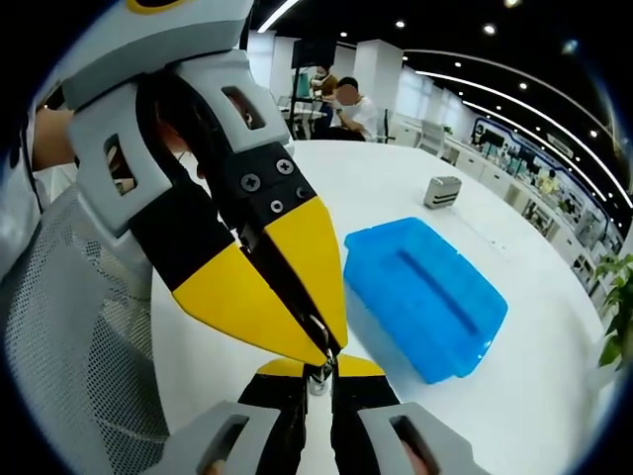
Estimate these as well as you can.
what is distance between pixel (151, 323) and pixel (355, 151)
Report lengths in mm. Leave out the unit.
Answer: 708
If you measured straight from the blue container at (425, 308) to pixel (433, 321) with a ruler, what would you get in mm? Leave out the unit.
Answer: 18
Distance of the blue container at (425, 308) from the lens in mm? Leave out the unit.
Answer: 210
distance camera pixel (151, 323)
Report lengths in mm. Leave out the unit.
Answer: 156
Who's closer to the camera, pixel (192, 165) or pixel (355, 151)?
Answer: pixel (192, 165)
